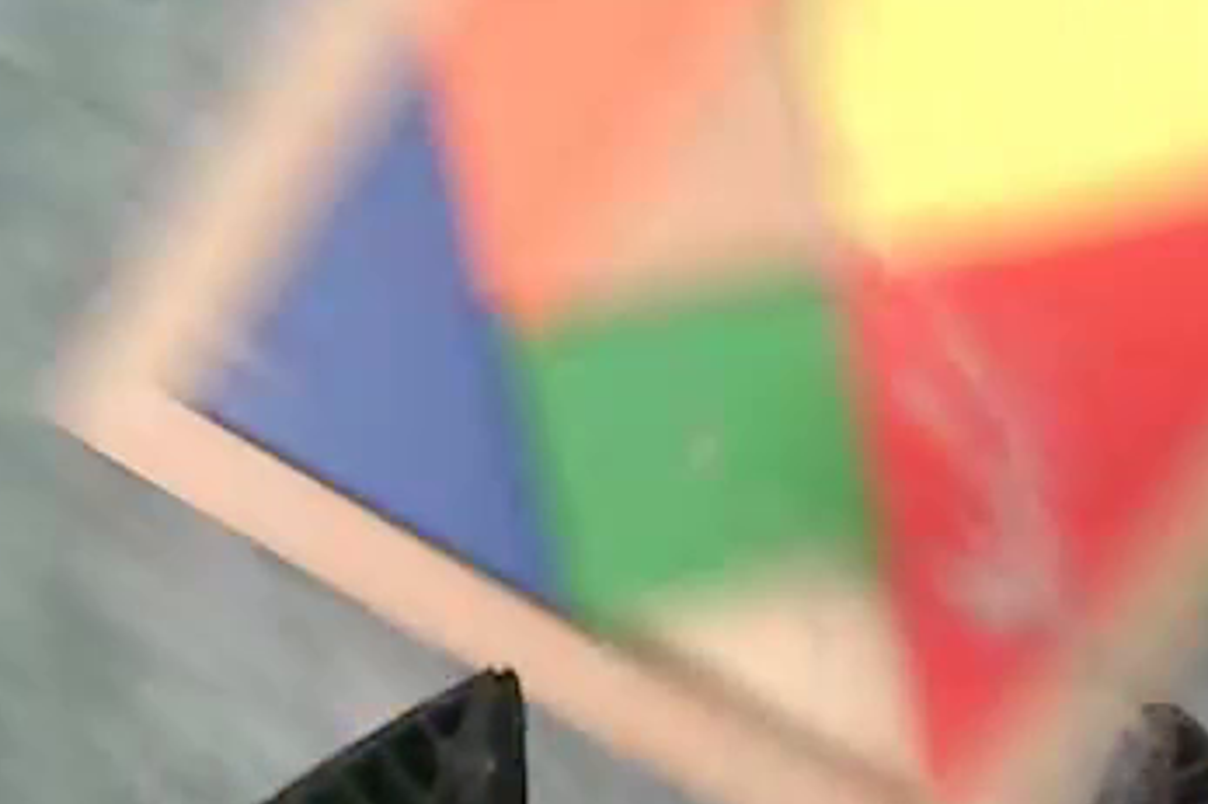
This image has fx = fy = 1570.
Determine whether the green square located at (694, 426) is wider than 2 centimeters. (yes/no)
yes
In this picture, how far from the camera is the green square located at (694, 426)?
Roughly 6.8 inches.
